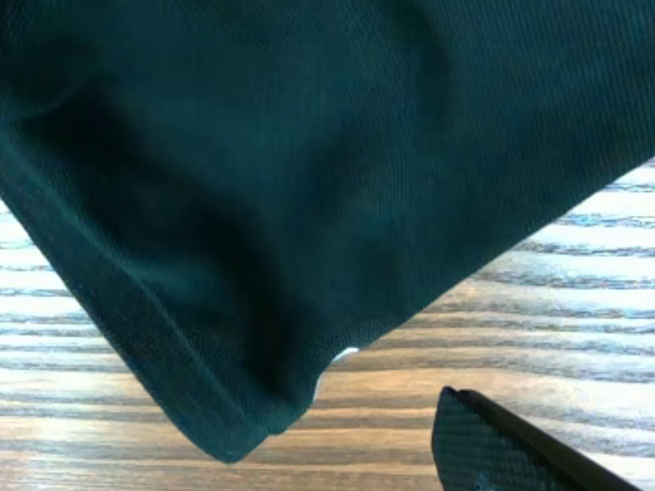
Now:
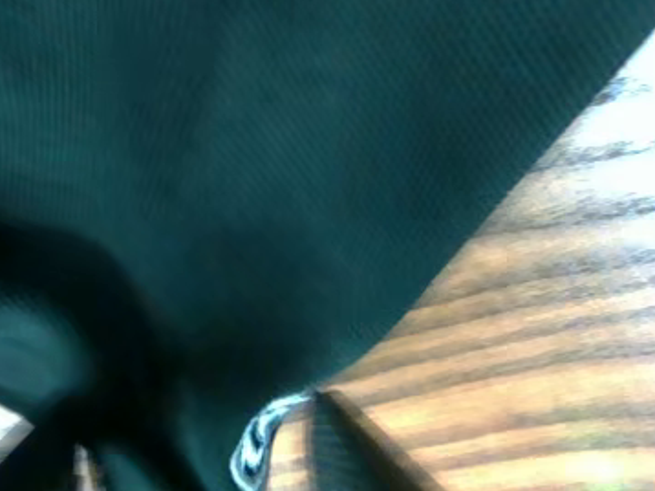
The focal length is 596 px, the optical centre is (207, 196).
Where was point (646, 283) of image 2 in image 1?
[547, 328]
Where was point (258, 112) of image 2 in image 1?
[382, 180]
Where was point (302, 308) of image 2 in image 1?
[359, 294]
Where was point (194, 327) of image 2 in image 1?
[288, 291]
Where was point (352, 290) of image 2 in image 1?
[392, 290]
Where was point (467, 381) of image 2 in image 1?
[430, 367]
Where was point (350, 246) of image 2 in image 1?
[401, 264]
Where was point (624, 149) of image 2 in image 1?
[556, 250]
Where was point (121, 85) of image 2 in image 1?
[316, 145]
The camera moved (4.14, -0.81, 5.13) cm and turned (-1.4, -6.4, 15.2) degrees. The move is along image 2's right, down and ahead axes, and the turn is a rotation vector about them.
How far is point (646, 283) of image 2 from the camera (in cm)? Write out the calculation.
Same point in image 1: (547, 328)
Lens distortion: small
With the camera's turn undone = (547, 328) rotated by (1.4, 6.4, -15.2) degrees = (663, 213)
Disparity in y = 213 - 283 = -70 px
Pixels from centre = 213 - 196 = 17 px
Depth = (focal length * move down - pixels from centre * move ahead) / disparity = (596 * (-0.81) - 17 * 5.13) / (-70) = (-482.76 - 87.21) / (-70) = -569.97 / (-70) = 8.1 cm
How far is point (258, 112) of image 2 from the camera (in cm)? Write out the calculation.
Same point in image 1: (382, 180)
Lens distortion: small
With the camera's turn undone = (382, 180) rotated by (1.4, 6.4, -15.2) degrees = (444, 108)
Disparity in x = 444 - 258 = 186 px
Pixels from centre = 444 - 207 = 237 px
Depth = (focal length * move right - pixels from centre * move ahead) / disparity = (596 * 4.14 - 237 * 5.13) / 186 = (2467.44 - 1215.81) / 186 = 1251.63 / 186 = 6.7 cm
